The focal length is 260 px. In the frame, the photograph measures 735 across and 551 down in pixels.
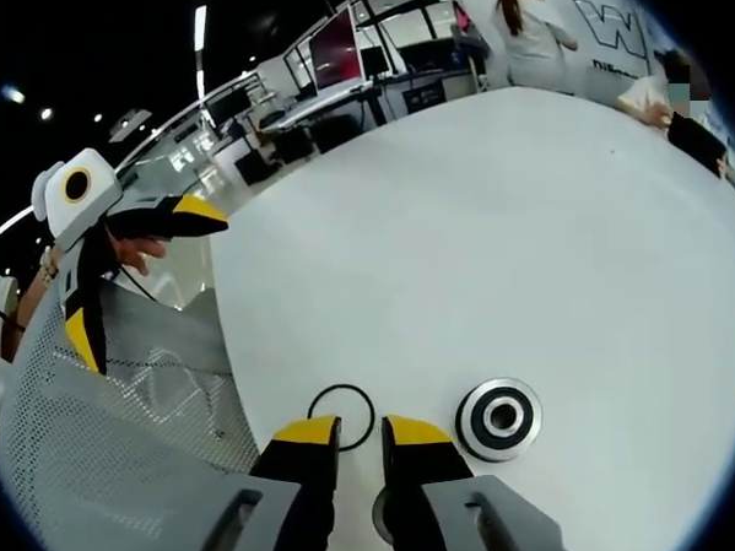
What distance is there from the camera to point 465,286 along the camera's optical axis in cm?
17.7

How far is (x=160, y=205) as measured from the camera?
0.144m

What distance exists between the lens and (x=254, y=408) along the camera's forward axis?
0.159 m

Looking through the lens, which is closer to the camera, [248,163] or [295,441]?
[295,441]

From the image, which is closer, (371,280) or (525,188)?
(371,280)

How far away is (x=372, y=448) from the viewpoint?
0.121 m

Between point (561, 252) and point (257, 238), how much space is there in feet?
1.164

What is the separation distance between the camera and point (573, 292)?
0.141 meters

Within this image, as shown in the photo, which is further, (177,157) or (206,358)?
(177,157)

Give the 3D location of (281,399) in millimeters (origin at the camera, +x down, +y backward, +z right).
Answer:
(85, -159, -59)

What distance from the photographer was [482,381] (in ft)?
0.422

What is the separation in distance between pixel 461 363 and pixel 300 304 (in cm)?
14.0

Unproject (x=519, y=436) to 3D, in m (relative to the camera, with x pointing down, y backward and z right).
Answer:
(0.071, -0.086, 0.070)

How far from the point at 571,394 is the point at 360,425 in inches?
4.95

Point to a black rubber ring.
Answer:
[372,420]

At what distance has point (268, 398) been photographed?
0.531ft

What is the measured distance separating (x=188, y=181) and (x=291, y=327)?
5669 mm

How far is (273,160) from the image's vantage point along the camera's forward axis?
340.4cm
